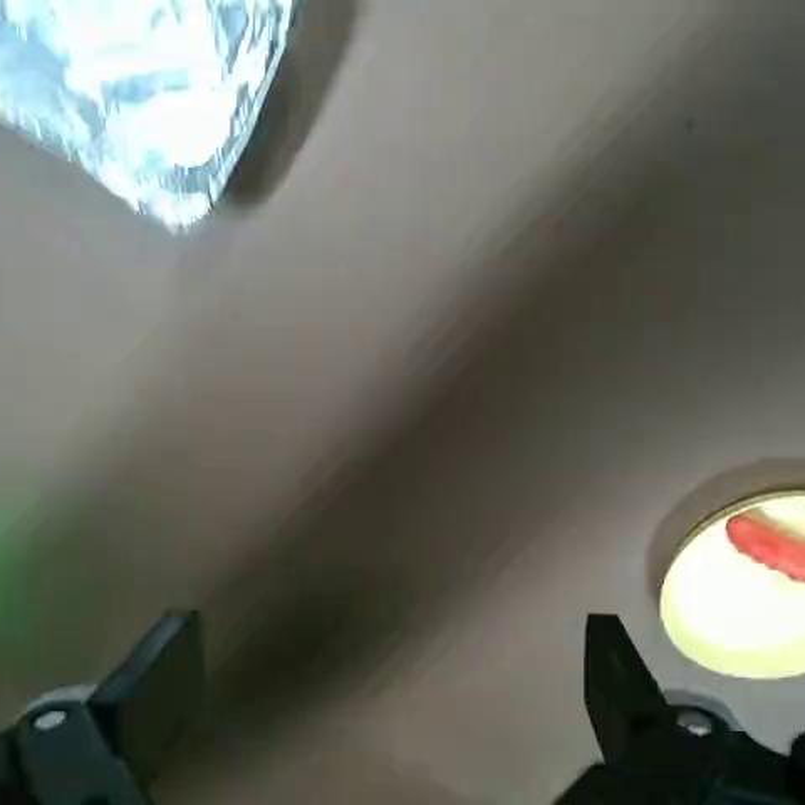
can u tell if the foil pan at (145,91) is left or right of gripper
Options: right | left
left
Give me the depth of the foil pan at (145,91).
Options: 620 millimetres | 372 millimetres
372 millimetres
